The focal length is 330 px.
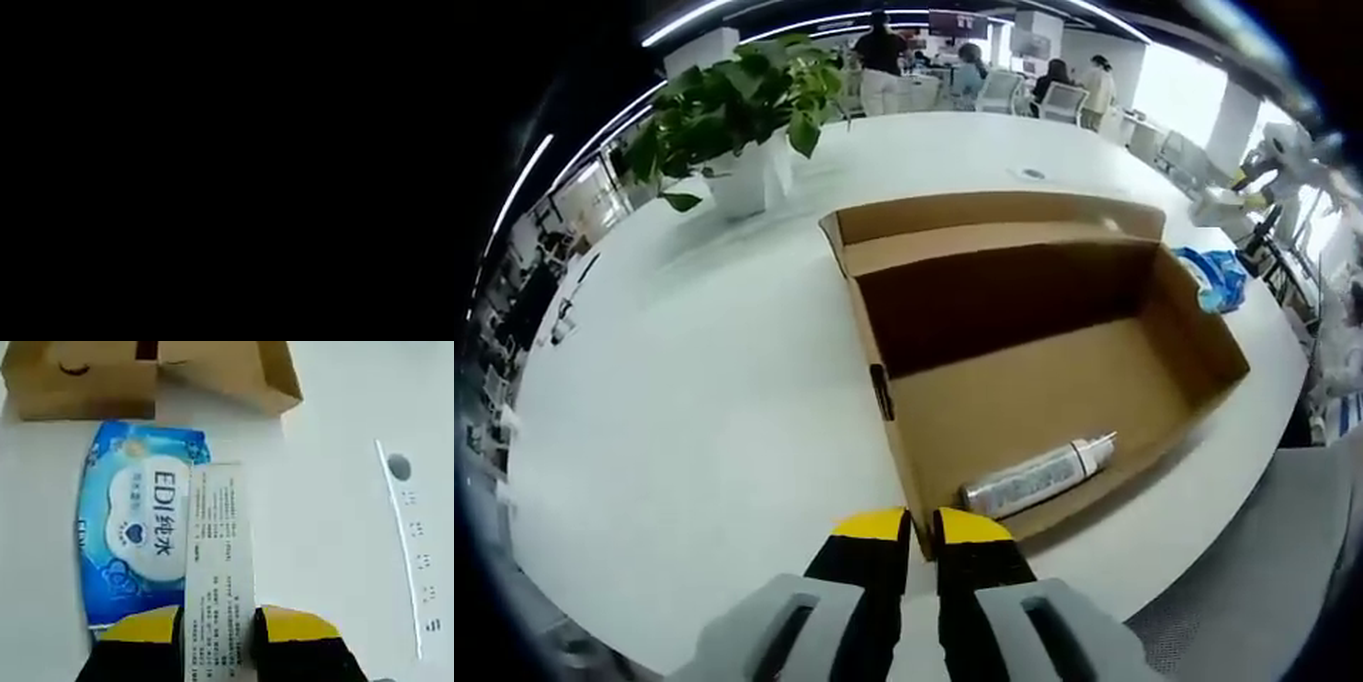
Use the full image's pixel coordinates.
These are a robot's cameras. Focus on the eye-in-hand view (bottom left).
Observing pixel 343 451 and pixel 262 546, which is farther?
pixel 343 451

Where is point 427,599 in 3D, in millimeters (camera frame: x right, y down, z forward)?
(240, 114, 334)

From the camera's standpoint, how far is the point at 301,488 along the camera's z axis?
34.7 centimetres

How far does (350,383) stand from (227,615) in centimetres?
41.6

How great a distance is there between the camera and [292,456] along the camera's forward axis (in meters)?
0.358

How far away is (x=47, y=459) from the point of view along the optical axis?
0.298m

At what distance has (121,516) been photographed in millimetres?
254

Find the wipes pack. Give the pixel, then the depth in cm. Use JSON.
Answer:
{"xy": [141, 541], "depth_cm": 25.3}

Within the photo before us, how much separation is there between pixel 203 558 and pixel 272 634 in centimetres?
4.5

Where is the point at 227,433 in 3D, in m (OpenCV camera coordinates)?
(0.000, -0.086, 0.351)

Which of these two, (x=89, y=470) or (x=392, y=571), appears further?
(x=392, y=571)

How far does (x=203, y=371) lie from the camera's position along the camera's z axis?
263mm

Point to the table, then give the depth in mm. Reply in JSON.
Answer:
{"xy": [373, 534], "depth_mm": 348}

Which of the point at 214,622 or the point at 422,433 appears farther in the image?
the point at 422,433

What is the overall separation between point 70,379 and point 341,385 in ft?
1.155

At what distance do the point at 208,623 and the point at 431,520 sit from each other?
0.378 metres

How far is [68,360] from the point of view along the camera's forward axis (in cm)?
33.7

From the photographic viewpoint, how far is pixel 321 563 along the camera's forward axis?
1.062 ft

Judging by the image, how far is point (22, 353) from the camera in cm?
26.5
